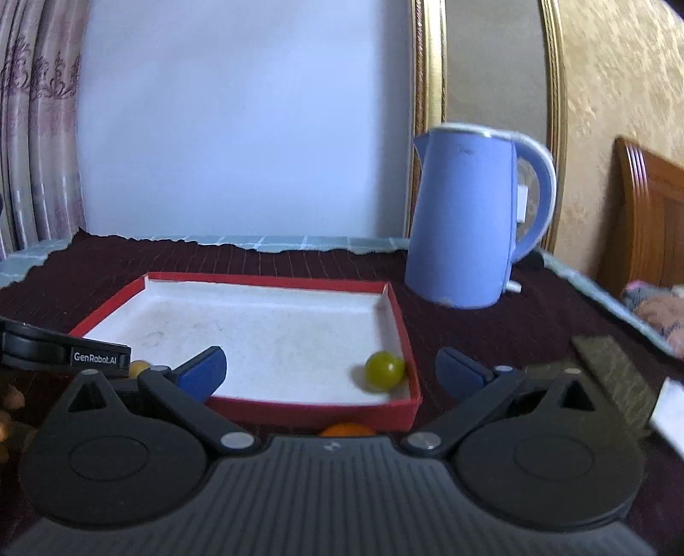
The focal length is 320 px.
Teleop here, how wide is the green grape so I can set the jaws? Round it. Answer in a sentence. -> The true width of the green grape is 3 cm.
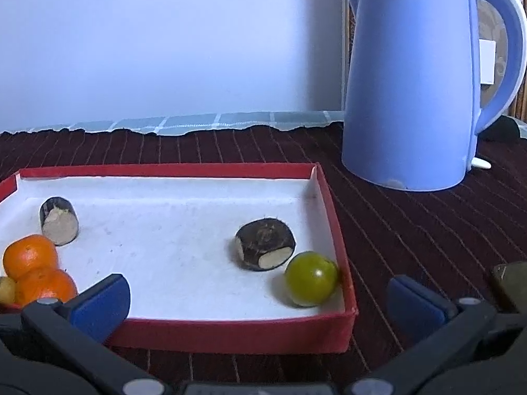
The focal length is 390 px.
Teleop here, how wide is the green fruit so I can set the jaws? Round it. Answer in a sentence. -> The true width of the green fruit is 3 cm.
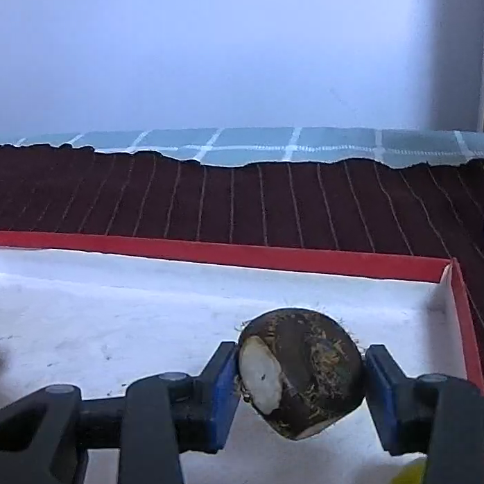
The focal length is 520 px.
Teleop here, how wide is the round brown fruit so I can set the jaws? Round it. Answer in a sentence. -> The true width of the round brown fruit is 3 cm.
